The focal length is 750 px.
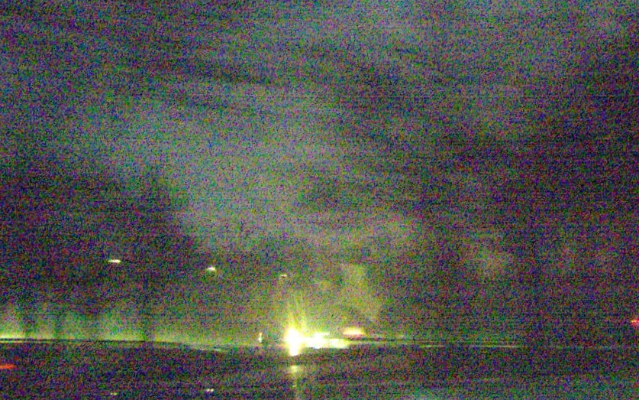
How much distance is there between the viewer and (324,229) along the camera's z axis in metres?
19.1

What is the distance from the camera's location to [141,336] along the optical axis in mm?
53265

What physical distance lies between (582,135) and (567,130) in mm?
381

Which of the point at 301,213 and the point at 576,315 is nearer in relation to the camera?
the point at 301,213

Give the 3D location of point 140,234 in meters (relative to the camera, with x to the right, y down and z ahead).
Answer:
(-8.19, 1.65, 36.89)

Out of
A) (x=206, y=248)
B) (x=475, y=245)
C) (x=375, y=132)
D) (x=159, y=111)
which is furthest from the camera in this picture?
(x=206, y=248)

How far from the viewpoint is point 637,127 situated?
11.5m

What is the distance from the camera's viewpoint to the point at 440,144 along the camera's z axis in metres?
14.1

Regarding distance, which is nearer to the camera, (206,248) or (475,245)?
(475,245)

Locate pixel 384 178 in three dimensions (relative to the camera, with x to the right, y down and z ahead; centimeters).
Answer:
(124, -39, 1427)

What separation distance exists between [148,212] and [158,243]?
152cm

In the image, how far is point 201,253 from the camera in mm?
41413

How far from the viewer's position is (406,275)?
16.2 m

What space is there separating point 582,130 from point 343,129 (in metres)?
5.94

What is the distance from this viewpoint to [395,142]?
15.9 meters

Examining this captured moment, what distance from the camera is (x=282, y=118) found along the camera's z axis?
847 centimetres

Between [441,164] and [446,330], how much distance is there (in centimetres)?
398

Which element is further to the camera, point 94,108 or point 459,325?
point 459,325

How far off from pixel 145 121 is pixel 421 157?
980 centimetres

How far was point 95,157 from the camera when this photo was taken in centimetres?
768

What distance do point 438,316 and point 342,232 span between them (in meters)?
3.35

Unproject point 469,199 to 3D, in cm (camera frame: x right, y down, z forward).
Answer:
(287, -3, 1428)

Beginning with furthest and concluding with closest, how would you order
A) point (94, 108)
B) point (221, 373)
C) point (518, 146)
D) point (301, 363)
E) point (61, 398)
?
point (301, 363), point (221, 373), point (518, 146), point (94, 108), point (61, 398)
